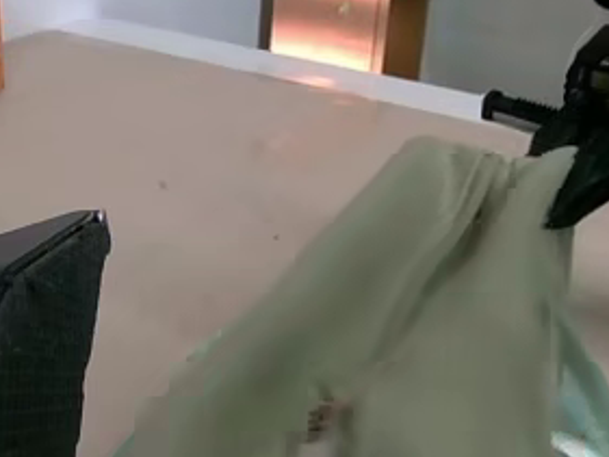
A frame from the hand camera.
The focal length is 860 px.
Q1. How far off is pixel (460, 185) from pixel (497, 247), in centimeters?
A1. 3 cm

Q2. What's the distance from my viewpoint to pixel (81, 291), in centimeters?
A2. 9 cm

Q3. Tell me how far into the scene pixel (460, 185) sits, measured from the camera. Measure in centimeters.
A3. 29 cm

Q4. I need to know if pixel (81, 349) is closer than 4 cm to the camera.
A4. no

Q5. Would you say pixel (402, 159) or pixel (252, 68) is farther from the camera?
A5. pixel (252, 68)

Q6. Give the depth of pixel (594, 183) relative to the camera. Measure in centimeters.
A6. 35 cm

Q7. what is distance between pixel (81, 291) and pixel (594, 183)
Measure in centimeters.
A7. 29 cm

